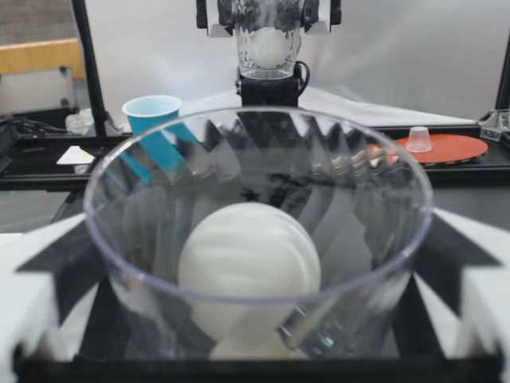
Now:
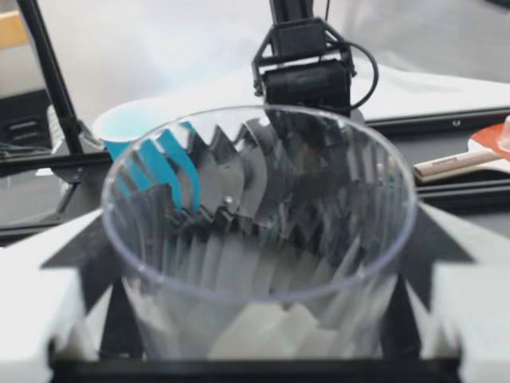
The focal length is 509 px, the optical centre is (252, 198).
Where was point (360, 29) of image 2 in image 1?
[323, 66]
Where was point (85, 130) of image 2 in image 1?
[109, 119]
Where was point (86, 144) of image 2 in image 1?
[109, 129]
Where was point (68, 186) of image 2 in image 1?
[93, 157]
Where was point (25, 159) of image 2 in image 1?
[60, 138]
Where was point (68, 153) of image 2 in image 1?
[94, 135]
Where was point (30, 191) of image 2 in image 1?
[65, 158]
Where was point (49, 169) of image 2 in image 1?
[78, 146]
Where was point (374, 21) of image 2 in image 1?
[331, 61]
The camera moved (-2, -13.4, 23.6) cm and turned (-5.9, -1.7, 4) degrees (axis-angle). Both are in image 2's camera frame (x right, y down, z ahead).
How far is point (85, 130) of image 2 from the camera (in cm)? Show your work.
In image 1: (109, 119)
Lens distortion: small
Corrected for the turn = (109, 119) rotated by (5.9, 1.7, -4) degrees = (115, 75)
Shift in y = 75 - 130 = -55 px
Pixels from centre = 75 - 198 = -123 px
Depth = (focal length · move down - pixels from centre · move ahead) / shift = (509 · (-13.4) - (-123) · 23.6) / (-55) = (-6820.6 - (-2902.8)) / (-55) = -3917.8 / (-55) = 71.2 cm
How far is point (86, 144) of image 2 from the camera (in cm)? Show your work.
In image 1: (109, 129)
Lens distortion: small
Corrected for the turn = (109, 129) rotated by (5.9, 1.7, -4) degrees = (116, 85)
Shift in y = 85 - 144 = -59 px
Pixels from centre = 85 - 198 = -113 px
Depth = (focal length · move down - pixels from centre · move ahead) / shift = (509 · (-13.4) - (-113) · 23.6) / (-59) = (-6820.6 - (-2666.8)) / (-59) = -4153.8 / (-59) = 70.4 cm
